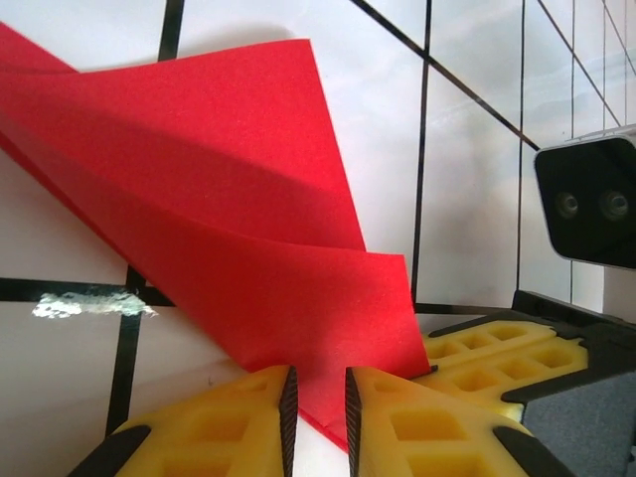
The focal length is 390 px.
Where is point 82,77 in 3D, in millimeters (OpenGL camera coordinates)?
(-44, 31, -73)

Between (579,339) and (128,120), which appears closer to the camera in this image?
(128,120)

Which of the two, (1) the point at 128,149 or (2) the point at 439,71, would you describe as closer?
(1) the point at 128,149

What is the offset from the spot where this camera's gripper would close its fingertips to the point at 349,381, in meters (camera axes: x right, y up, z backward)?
(0.006, 0.004, 0.009)

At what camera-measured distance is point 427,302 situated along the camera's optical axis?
15.3 cm

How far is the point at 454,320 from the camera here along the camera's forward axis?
16.7 cm

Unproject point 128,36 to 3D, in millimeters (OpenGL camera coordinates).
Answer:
(-39, 42, -80)

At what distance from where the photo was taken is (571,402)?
9.2 cm

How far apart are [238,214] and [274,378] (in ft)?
0.125

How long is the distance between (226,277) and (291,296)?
17 mm

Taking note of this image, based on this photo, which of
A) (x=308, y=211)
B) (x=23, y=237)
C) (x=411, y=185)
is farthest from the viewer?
(x=411, y=185)

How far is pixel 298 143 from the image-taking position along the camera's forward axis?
106 millimetres

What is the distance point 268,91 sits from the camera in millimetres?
99

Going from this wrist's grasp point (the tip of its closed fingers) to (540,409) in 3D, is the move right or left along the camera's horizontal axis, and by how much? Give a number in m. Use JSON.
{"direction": "right", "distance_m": 0.051}

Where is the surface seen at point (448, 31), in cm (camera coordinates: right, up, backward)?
(5.8, 9.1, -17.0)

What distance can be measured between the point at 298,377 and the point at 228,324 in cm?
2.6

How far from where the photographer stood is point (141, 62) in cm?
8.2

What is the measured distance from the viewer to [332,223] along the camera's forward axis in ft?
0.371

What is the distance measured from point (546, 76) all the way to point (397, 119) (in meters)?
0.179

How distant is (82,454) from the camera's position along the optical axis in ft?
0.238

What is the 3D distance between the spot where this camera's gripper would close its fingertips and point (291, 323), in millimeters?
16

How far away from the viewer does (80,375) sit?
7.3 cm

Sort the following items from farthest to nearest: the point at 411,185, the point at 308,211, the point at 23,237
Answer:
the point at 411,185 → the point at 308,211 → the point at 23,237

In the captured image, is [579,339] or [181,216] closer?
[181,216]

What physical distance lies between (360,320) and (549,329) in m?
0.066

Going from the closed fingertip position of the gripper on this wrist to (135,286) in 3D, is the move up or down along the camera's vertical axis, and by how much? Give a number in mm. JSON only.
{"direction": "up", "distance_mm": 25}

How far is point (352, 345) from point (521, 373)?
4.7 centimetres
